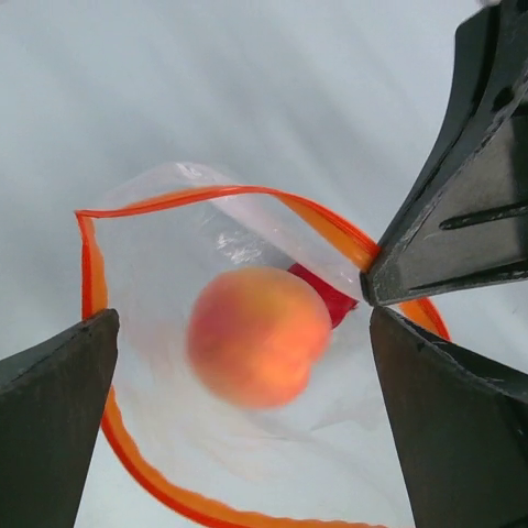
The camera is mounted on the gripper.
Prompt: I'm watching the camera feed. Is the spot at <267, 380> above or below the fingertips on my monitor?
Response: below

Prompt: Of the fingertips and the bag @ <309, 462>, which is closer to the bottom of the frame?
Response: the bag @ <309, 462>

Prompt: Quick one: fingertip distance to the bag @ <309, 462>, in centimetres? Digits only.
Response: 28.1

